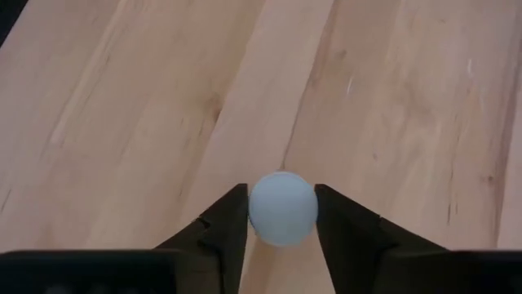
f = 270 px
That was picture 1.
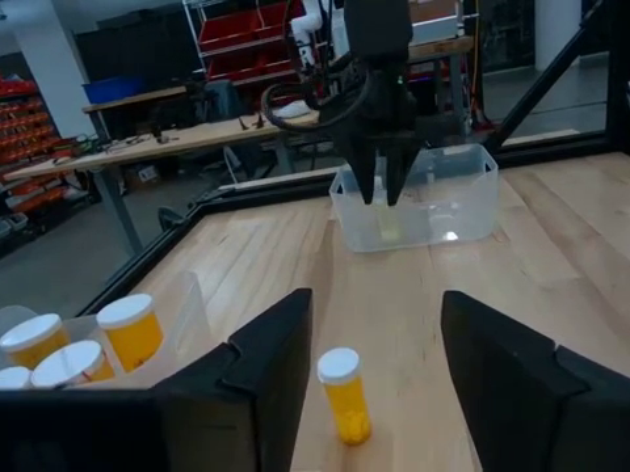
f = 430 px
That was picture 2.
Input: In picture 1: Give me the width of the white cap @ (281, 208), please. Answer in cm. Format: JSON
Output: {"result_cm": 2.4}
